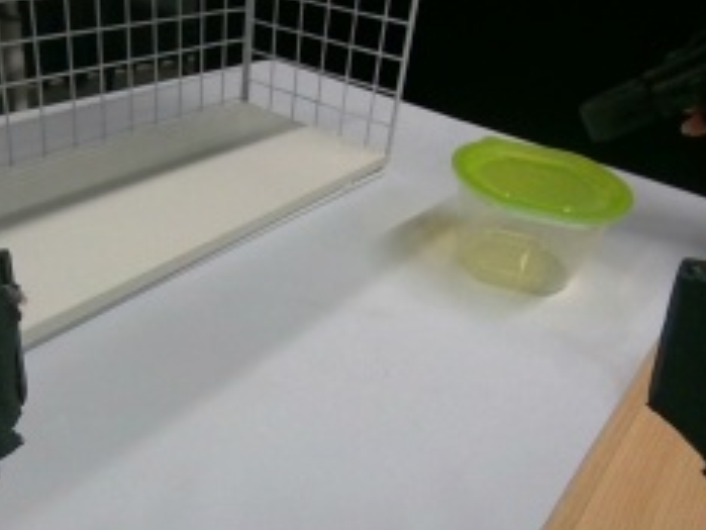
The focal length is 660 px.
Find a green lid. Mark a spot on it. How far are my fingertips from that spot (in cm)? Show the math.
Where the fingertips would meet: pixel (335, 295), depth ≈ 11.2 cm
Green lid: pixel (540, 180), depth ≈ 39.3 cm
Ahead = object depth - fingertip depth = 39.3 - 11.2 = 28.1 cm
Right of the fingertips ≈ 15.0 cm
Down from the fingertips ≈ -5.3 cm
Total distance = √(ahead² + right² + down²) = √(28.1² + 15.0² + (-5.3)²) = 32.3 cm
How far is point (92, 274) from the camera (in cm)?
34.2
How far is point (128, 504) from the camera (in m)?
0.239
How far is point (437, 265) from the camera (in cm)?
40.7
